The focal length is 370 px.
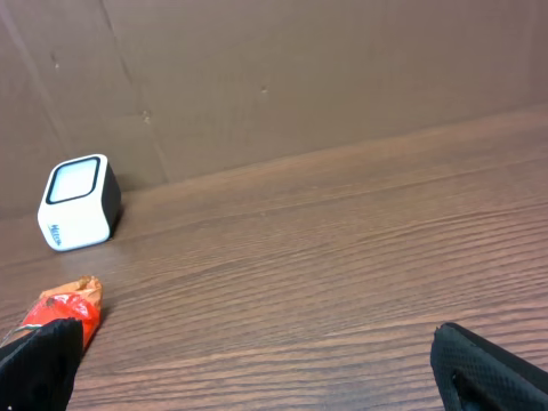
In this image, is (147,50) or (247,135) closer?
(147,50)

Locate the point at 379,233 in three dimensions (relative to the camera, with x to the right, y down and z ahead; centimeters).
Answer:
(11.4, 3.0, 40.6)

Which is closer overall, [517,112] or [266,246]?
[266,246]

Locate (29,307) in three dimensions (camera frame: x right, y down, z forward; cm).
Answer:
(-27.9, 11.6, 40.6)

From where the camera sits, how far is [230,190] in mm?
568

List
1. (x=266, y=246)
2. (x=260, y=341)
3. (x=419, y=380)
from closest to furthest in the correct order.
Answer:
1. (x=419, y=380)
2. (x=260, y=341)
3. (x=266, y=246)

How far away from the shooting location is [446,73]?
593mm

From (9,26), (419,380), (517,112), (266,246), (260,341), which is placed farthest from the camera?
(517,112)

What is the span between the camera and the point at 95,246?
49.9 centimetres

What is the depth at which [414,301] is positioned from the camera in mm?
316

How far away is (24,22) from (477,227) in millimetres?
644

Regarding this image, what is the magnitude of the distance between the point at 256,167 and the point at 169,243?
21.7cm

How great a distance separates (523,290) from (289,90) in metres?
0.415

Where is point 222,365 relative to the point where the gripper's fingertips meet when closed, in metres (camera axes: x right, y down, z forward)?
(-0.037, 0.094, 0.200)

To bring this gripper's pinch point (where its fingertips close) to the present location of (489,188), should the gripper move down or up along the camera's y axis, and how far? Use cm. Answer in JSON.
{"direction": "up", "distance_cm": 5.4}

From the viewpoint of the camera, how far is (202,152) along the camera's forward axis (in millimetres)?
624

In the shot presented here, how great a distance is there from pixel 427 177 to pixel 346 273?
20.9 cm

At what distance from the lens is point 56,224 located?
477mm

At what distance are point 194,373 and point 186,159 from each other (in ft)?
1.334

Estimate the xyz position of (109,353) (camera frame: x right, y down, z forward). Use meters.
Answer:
(-0.149, 0.133, 0.326)

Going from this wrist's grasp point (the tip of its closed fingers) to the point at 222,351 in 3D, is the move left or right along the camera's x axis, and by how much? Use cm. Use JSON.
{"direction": "left", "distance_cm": 3.9}

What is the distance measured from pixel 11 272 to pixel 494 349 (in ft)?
1.862

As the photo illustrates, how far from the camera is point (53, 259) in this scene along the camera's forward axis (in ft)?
1.597

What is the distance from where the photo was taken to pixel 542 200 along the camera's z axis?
404 millimetres

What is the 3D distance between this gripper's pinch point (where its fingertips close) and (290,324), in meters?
0.235

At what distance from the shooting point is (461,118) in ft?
2.070

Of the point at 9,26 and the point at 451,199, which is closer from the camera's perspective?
the point at 451,199
